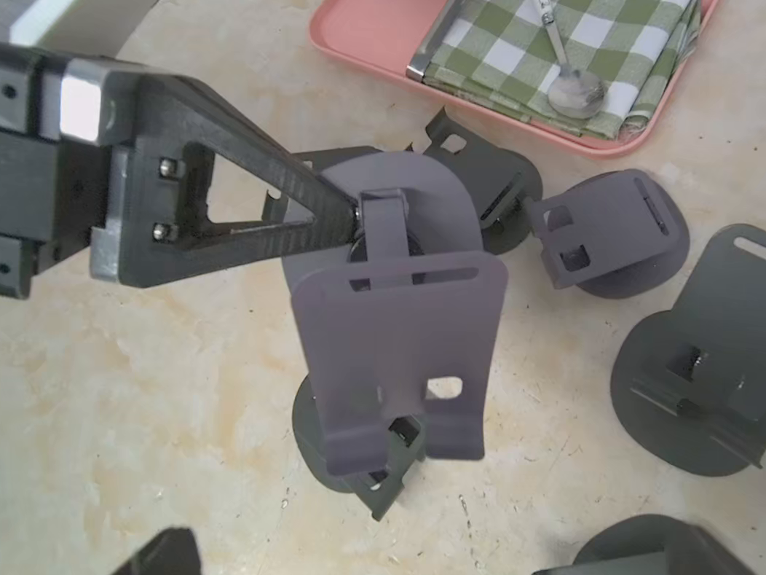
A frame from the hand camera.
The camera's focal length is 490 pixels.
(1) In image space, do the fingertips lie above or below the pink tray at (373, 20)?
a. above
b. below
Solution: b
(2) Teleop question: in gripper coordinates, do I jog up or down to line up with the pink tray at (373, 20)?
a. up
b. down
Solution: a
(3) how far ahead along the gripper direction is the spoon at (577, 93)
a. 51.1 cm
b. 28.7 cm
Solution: b
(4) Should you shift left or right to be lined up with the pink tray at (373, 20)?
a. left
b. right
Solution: a
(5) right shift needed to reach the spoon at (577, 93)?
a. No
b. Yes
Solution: b
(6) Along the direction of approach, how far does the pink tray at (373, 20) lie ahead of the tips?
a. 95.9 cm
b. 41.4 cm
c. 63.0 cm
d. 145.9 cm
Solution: b
